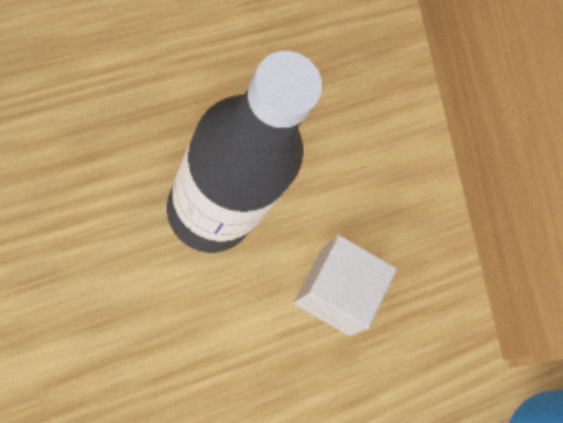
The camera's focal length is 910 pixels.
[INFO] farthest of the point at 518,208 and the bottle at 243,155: point at 518,208
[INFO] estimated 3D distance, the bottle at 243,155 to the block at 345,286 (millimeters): 161
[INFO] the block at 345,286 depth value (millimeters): 575
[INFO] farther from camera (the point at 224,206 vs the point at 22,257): point at 22,257
